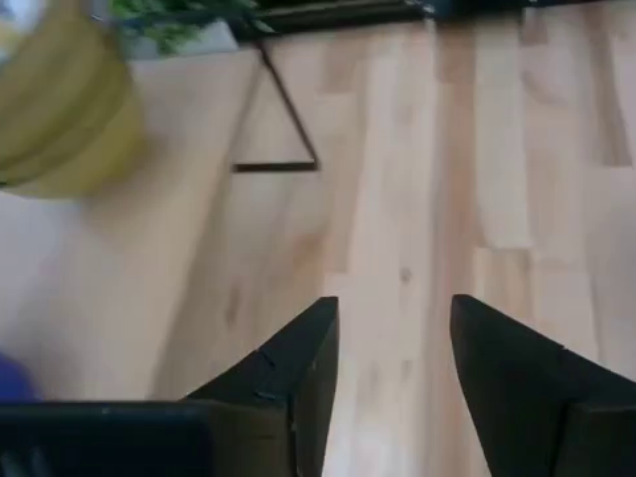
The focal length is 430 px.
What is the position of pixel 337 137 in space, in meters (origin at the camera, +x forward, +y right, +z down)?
(0.460, 0.022, -0.108)

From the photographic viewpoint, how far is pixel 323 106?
48.6 centimetres

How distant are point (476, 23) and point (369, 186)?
9.57 inches

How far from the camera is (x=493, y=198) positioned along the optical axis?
37.4 centimetres

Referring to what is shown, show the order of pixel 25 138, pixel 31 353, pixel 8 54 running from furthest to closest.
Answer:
pixel 31 353 > pixel 25 138 > pixel 8 54

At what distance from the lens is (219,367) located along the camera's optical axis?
383 mm

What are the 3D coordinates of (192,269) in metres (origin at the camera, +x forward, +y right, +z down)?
(0.256, -0.072, 0.018)

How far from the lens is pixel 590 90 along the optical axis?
0.390m

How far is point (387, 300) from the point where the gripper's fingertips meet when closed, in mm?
261

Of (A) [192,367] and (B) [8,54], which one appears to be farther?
(A) [192,367]

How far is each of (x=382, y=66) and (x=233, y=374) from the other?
1.574 feet

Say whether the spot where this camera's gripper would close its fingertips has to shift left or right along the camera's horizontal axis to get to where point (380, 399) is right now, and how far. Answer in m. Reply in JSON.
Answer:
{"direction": "right", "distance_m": 0.029}

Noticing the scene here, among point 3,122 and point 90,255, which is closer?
point 3,122

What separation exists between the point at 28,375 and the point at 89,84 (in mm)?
165

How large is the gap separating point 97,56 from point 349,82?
301mm

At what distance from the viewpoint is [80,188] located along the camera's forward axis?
0.868 feet

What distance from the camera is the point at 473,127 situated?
413 mm

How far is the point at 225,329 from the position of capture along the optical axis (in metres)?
0.399

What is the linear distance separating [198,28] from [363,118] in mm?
204

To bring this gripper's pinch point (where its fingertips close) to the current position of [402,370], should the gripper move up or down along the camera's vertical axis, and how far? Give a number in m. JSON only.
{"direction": "down", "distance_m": 0.084}

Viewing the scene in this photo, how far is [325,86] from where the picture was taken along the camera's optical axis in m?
0.499

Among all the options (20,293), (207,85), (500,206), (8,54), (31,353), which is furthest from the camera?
(500,206)

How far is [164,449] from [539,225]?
37.4cm

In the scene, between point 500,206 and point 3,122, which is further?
point 500,206

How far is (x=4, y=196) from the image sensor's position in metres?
0.332

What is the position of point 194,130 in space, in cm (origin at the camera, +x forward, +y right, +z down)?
(30.2, -8.4, -7.4)

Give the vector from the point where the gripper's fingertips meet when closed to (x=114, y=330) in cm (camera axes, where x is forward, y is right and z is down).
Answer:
(14.2, -13.4, 3.1)
